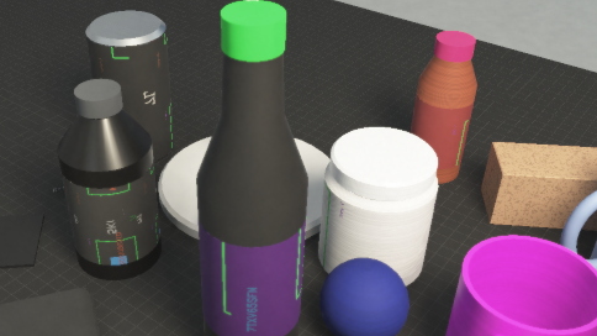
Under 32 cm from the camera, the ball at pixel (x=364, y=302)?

nope

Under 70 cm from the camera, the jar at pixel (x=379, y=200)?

yep

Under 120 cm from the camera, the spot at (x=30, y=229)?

yep

